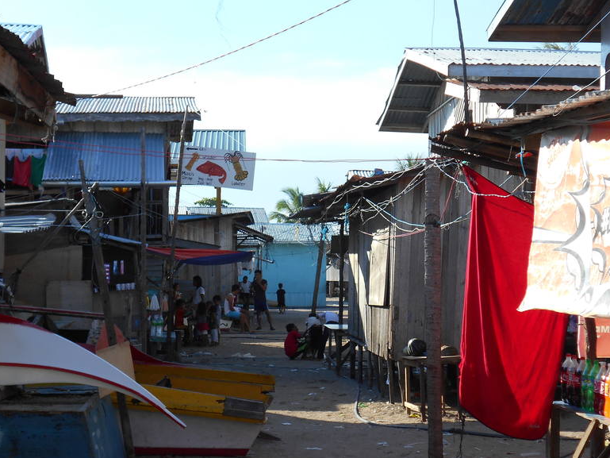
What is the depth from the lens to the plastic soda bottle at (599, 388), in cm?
580.1
